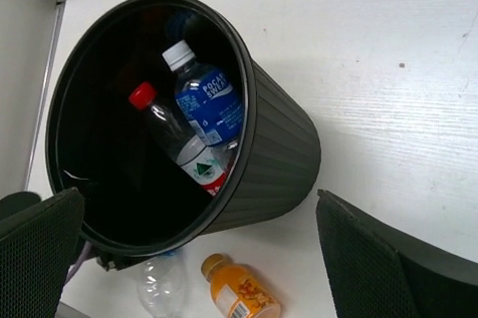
In image terms, to be aligned with the gripper, the orange bottle must travel to the left.
In this picture, the bin at (147, 209) is positioned, with respect to the orange bottle, to the left.
For the bin at (147, 209) versus the orange bottle in the camera frame, the vertical direction is up.
